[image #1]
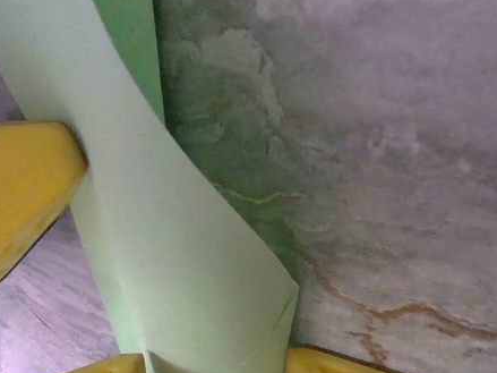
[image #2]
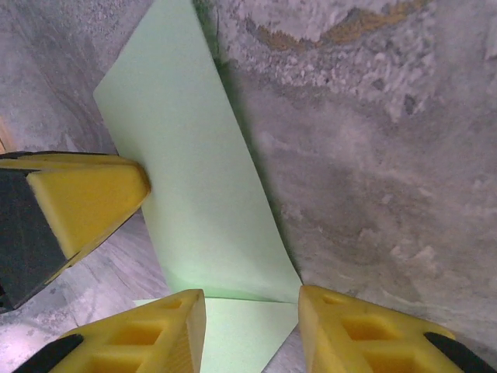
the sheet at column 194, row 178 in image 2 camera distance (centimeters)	11.3
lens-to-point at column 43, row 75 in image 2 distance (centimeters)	20.2
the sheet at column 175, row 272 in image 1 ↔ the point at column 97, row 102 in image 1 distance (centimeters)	4.2
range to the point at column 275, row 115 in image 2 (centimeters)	7.7
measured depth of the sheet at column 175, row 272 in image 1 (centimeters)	9.7
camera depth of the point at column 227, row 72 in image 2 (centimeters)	8.3
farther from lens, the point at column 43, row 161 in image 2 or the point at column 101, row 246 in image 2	point at column 101, row 246 in image 2
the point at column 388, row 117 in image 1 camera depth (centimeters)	6.2
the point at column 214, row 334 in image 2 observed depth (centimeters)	15.3
